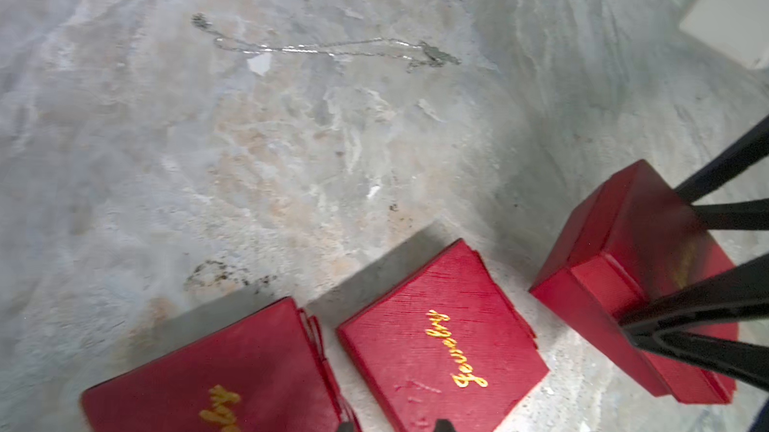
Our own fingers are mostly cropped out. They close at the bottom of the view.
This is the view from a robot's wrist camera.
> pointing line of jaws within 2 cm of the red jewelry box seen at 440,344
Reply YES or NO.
NO
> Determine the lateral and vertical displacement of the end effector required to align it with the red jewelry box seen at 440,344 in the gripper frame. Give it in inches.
0.9 in to the right / 1.2 in down
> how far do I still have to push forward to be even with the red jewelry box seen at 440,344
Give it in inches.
around 2.6 in
